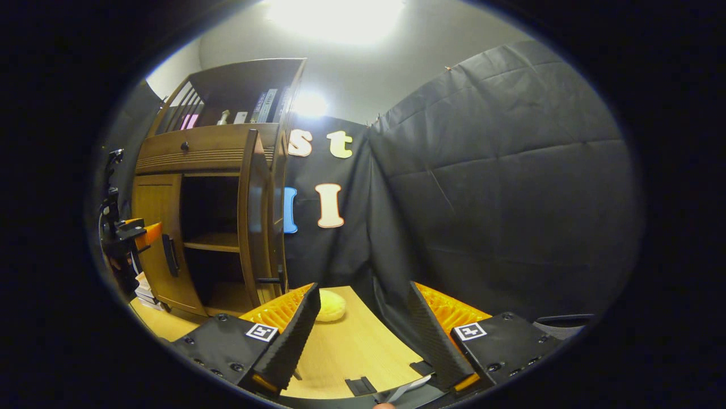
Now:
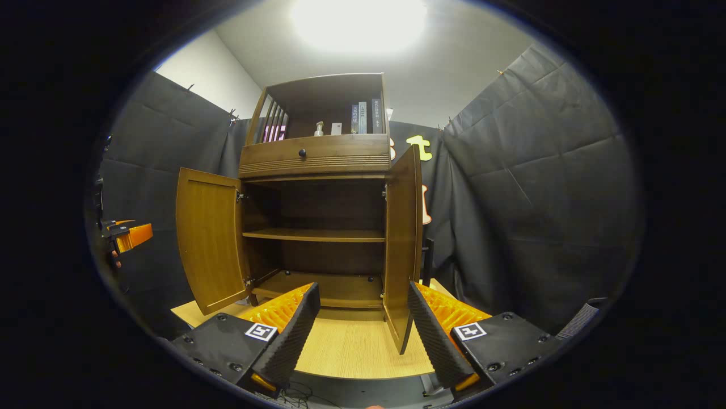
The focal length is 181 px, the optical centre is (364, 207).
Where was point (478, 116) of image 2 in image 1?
[408, 112]
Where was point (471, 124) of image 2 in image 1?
[399, 121]
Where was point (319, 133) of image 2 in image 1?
[222, 122]
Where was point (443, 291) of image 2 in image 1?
[356, 302]
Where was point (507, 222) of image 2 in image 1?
[427, 229]
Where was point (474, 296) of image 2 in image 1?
[397, 305]
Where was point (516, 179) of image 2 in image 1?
[440, 182]
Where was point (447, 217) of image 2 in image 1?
[363, 221]
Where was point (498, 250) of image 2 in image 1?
[418, 258]
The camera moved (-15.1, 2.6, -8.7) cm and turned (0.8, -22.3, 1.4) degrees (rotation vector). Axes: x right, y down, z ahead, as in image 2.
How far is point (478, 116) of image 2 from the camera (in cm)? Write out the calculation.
Match in image 1: (408, 112)
Lens distortion: too large to triangulate
Depth ~ 83.8 cm
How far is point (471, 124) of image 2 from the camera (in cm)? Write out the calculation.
Match in image 1: (399, 121)
Lens distortion: too large to triangulate
Depth ~ 93.7 cm
